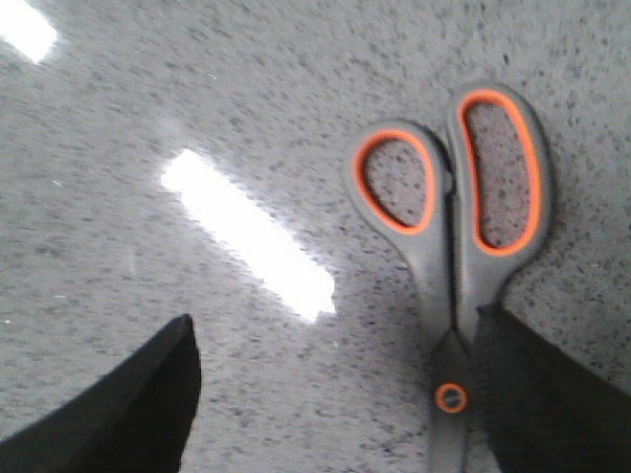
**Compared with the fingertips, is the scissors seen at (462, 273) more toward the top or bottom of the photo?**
The scissors seen at (462, 273) is closer to the top edge than the fingertips.

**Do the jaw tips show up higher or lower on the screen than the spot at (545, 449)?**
The jaw tips are higher in the photo.

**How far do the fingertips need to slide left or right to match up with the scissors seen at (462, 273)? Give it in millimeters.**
47 mm to the right to line up with the scissors seen at (462, 273).

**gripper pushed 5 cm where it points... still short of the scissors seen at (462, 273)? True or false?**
true

